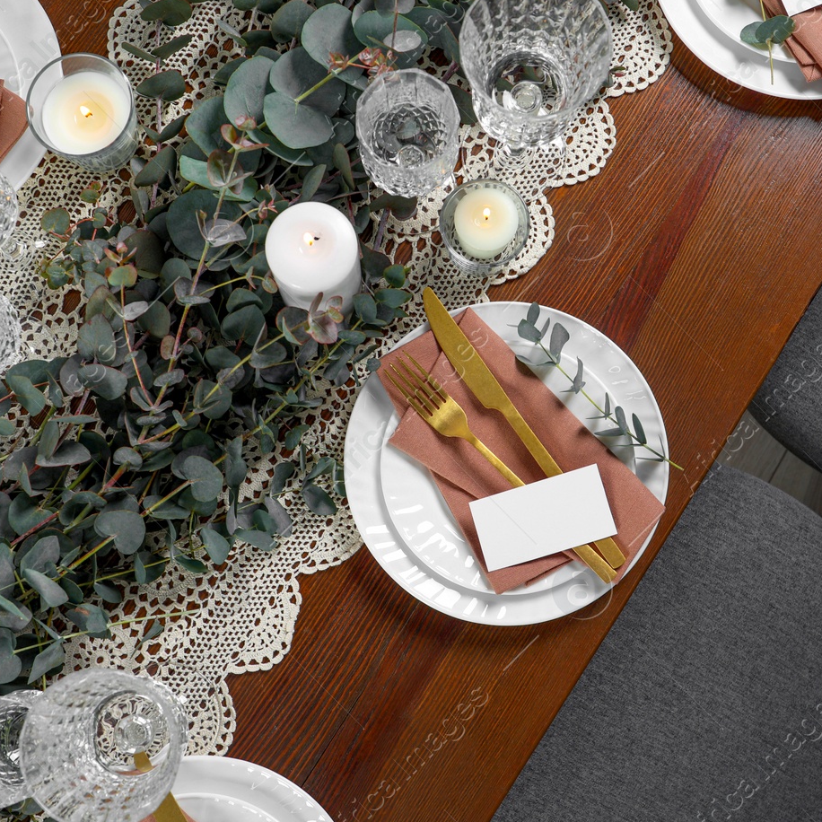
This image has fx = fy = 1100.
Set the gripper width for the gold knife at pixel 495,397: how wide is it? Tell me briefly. My estimate is 1.9 cm.
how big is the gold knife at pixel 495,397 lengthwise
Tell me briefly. Approximately 23.7 cm.
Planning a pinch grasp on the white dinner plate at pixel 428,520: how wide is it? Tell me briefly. Close to 22.6 cm.
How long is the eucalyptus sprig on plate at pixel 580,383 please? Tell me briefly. 14.9 cm end to end.
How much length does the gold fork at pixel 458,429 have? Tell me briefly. It's about 21.5 cm long.
